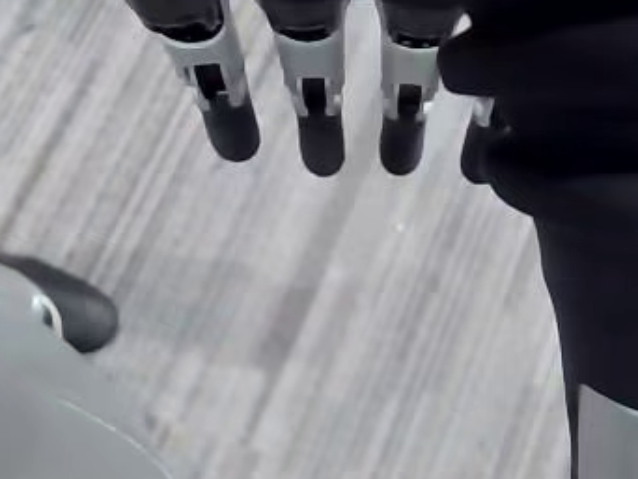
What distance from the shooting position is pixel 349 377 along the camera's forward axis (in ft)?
2.15

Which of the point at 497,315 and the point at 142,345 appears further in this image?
the point at 497,315

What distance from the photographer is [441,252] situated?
697mm

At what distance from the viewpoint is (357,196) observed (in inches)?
26.50

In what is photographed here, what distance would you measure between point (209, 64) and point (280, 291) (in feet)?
1.67

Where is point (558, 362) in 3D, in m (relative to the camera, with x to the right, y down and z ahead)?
(0.328, 0.168, 0.731)

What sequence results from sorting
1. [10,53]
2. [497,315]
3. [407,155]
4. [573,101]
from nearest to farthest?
[573,101] < [407,155] < [10,53] < [497,315]

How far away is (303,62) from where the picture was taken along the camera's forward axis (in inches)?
5.92

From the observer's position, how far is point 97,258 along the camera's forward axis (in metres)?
0.59

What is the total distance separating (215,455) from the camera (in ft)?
2.00

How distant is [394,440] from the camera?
2.177ft

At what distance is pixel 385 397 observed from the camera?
664 millimetres

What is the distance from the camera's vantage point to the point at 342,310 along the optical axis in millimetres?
658

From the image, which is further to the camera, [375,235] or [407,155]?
[375,235]

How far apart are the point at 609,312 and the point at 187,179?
589 millimetres

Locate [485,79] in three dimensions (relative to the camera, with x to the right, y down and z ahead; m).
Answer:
(0.019, -0.018, 0.064)

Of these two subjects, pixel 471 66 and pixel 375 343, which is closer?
pixel 471 66

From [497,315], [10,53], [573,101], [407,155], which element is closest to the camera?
[573,101]

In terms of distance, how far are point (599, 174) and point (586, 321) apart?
2.0 centimetres

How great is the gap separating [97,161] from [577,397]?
593mm

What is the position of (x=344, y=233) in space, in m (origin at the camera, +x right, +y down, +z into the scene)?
(0.032, -0.006, 0.665)

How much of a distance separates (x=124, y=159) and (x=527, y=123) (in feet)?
1.94

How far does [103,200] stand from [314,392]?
305 millimetres
